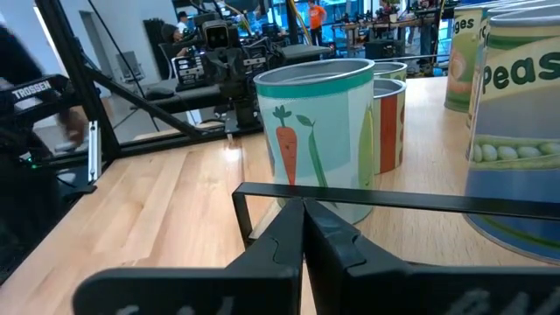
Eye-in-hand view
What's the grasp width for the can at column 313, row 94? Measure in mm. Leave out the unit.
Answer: 58
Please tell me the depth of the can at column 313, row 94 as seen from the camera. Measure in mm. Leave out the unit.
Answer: 133
